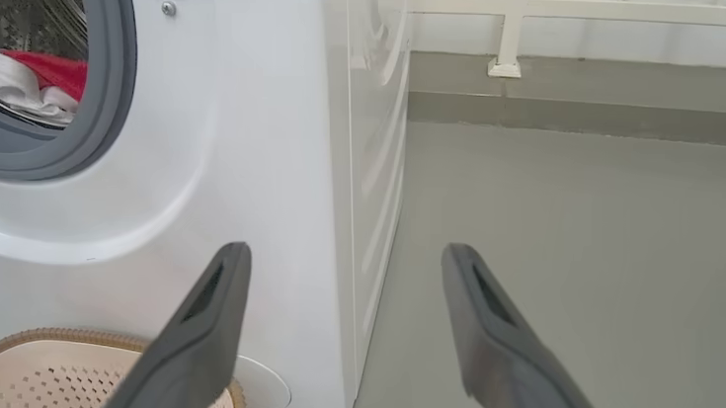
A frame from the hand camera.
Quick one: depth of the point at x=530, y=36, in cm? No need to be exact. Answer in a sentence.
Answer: The scene depth at the point at x=530, y=36 is 118 cm.
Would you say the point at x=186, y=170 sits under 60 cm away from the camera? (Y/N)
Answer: Y.
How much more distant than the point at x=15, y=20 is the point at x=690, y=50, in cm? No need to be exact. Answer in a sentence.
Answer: Measured from the camera, the point at x=690, y=50 sits behind the point at x=15, y=20 by 57 cm.
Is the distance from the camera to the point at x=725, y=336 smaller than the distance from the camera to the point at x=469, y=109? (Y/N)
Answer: Y.
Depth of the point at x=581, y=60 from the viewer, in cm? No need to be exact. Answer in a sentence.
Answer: In camera coordinates, the point at x=581, y=60 has a depth of 118 cm.
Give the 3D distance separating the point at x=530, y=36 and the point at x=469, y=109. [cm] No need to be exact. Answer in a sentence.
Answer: A string stretched from the point at x=530, y=36 to the point at x=469, y=109 would measure 29 cm.
